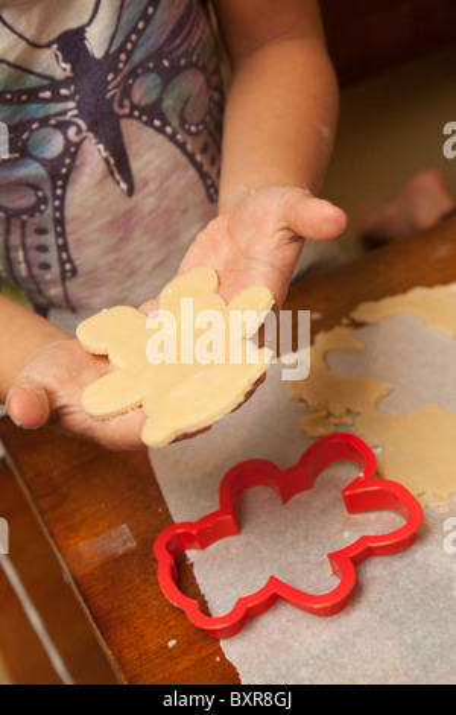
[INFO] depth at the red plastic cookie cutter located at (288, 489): 51.1cm
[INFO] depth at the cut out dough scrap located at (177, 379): 47.4cm
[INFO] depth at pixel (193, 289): 50.6cm
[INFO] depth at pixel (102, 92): 57.1cm
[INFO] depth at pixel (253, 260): 49.8cm
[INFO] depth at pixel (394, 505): 49.7cm
